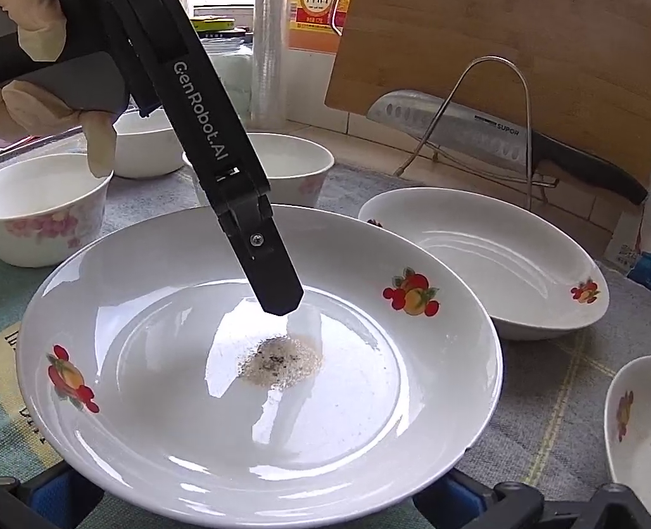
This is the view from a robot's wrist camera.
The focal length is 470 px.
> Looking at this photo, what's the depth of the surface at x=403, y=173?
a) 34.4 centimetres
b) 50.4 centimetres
b) 50.4 centimetres
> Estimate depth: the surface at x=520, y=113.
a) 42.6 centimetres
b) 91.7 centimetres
a) 42.6 centimetres
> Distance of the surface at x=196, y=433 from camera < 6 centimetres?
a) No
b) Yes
a) No
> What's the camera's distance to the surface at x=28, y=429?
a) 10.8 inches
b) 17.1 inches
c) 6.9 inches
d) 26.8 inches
c) 6.9 inches
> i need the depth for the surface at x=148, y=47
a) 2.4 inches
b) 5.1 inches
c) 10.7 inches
b) 5.1 inches
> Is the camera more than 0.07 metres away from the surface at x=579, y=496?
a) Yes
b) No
a) Yes
